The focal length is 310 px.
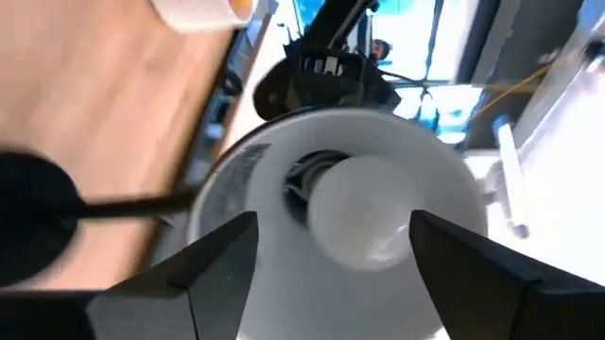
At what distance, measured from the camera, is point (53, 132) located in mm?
324

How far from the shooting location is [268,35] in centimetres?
95.1

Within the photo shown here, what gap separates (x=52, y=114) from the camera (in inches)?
12.68

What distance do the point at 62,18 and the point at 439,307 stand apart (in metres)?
0.44

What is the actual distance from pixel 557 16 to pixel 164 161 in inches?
154.50

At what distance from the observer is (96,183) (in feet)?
1.23

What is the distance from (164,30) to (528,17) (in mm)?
3746

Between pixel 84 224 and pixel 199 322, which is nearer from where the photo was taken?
pixel 199 322

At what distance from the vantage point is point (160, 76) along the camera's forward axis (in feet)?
1.55

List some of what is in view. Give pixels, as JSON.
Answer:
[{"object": "shade", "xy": [255, 189]}, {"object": "white frosted lightbulb", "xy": [364, 212]}]

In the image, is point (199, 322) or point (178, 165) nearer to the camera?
point (199, 322)

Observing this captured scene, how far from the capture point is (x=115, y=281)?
40.7cm

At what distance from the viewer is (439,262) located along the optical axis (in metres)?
0.09

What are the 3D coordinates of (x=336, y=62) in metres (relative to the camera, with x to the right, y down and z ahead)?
(0.023, -0.091, 0.255)

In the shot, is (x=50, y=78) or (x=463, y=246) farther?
(x=50, y=78)

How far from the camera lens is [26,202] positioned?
28.4cm

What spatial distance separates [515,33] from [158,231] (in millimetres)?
3868

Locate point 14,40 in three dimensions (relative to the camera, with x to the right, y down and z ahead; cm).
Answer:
(-27.8, -12.4, 28.8)
